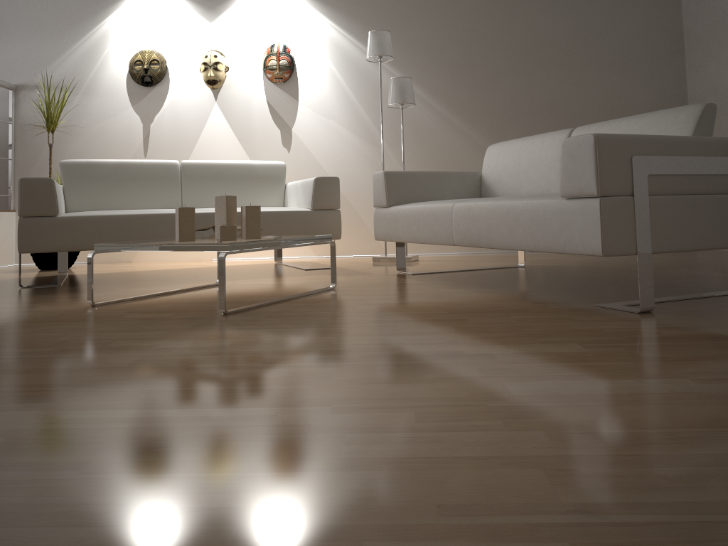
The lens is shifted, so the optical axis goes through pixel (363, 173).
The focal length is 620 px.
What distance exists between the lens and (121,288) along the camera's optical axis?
122 inches

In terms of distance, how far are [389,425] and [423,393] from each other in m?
0.19

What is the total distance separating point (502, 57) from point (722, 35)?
1.56m

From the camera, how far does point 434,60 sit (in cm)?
507

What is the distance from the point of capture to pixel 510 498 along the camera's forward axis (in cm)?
74

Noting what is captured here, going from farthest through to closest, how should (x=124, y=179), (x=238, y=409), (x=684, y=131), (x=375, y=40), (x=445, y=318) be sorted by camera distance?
1. (x=375, y=40)
2. (x=124, y=179)
3. (x=684, y=131)
4. (x=445, y=318)
5. (x=238, y=409)

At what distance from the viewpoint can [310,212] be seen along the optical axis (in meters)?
3.79

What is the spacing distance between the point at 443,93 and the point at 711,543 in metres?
4.55

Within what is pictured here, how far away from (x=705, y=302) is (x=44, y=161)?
4879mm

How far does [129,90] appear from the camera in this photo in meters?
5.15

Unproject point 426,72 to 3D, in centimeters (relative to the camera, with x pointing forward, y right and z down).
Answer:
(507, 51, -82)

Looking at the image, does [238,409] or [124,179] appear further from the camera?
[124,179]

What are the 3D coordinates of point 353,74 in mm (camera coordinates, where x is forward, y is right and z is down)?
(5091, -84, -810)

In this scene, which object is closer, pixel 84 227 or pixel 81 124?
pixel 84 227

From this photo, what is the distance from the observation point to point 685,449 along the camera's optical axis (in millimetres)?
869

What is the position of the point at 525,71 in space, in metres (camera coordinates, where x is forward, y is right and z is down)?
(5.04, 1.30, -0.83)

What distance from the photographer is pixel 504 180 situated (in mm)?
3426

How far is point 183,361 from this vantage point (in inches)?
58.7

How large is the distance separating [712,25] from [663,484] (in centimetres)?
464

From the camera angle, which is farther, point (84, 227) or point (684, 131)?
point (84, 227)

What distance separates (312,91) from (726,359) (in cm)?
407

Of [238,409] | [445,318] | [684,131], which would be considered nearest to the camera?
[238,409]

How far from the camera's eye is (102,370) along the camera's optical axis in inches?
56.2
